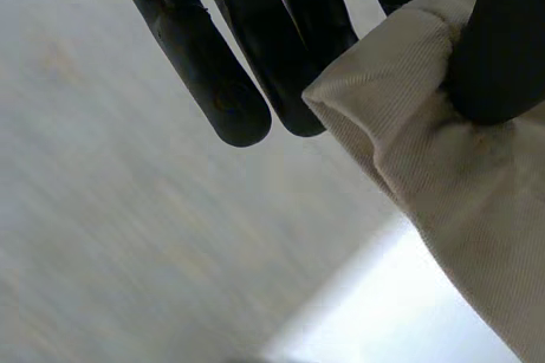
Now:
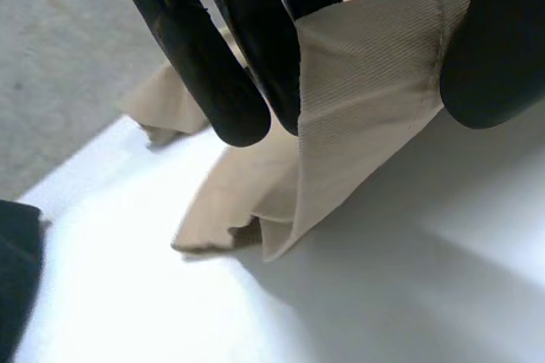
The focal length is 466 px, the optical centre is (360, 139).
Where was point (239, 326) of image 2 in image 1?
out of view
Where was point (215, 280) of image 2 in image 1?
out of view
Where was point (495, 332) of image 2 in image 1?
out of view
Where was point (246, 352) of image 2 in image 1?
out of view
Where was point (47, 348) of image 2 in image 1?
out of view
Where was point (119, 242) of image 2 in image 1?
out of view
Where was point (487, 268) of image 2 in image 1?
out of view
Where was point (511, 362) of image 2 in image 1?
out of view
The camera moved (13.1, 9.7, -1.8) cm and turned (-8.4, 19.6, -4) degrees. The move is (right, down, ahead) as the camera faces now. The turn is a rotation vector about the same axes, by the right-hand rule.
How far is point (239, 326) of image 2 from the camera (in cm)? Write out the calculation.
In image 1: out of view, so can't triangulate
Depth by eye ≈ 23.9 cm
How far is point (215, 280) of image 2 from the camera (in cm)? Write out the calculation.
In image 1: out of view, so can't triangulate
Depth by eye ≈ 27.1 cm
